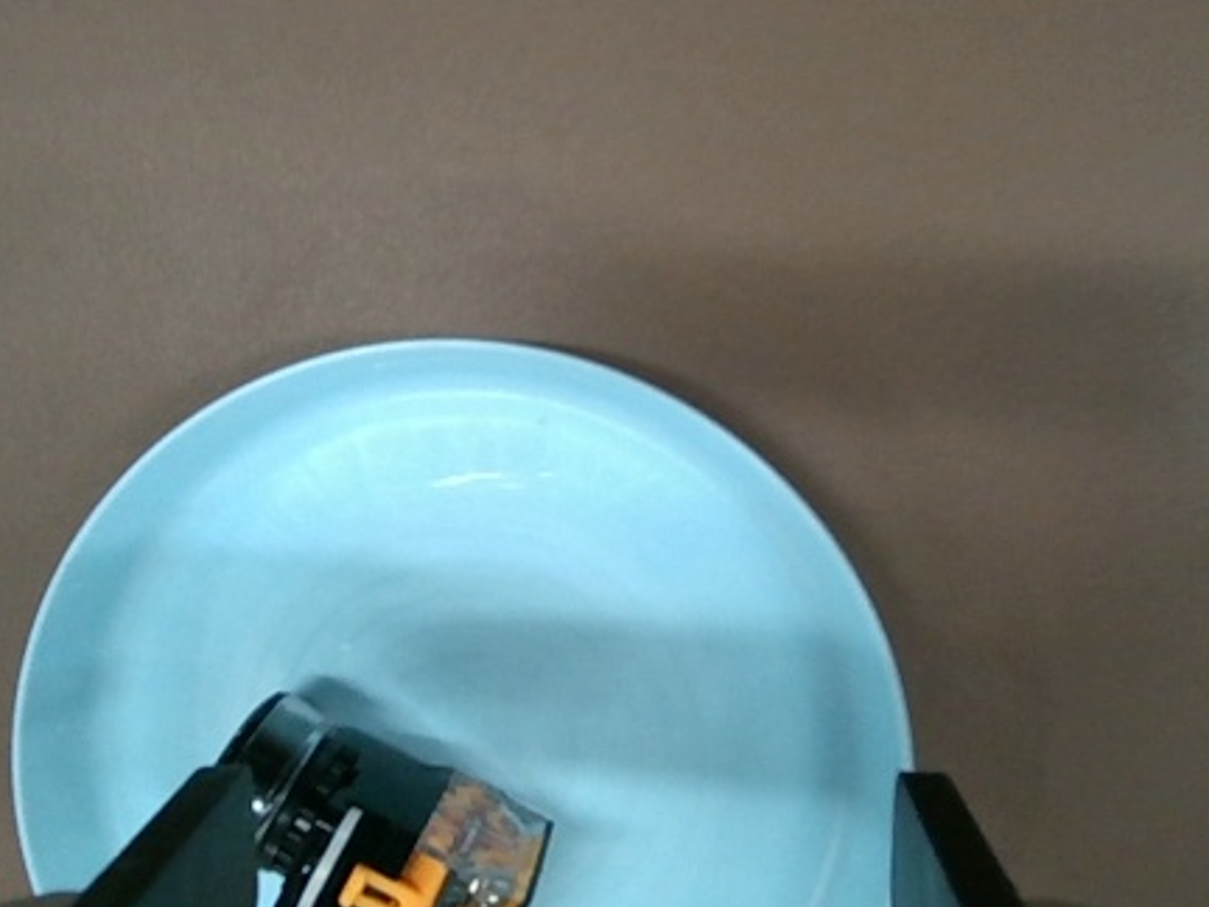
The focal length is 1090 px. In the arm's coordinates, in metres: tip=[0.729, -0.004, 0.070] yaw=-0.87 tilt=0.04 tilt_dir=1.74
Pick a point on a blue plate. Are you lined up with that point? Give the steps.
Blue plate: pixel (535, 575)
Where the gripper would land: (604, 687)
Offset right in the image ≈ -0.014 m
Offset up in the image ≈ 0.025 m
Image right, in the arm's axes = (cos(yaw), sin(yaw)) = (cos(-0.87), sin(-0.87)) = (0.645, -0.764)
Image up, in the arm's axes = (-sin(yaw), cos(yaw)) = (0.764, 0.645)
Move = offset right * image right + offset up * image up = -0.014 * (0.645, -0.764) + 0.025 * (0.764, 0.645) = (0.010, 0.027) m
Goal = tip + move = (0.729, -0.004) + (0.010, 0.027) = (0.739, 0.023) m
Distance to move = sqrt(0.010^2 + 0.027^2) = 0.029 m
Lined up (within 0.02 m)? 0.029 >= 0.02, so no
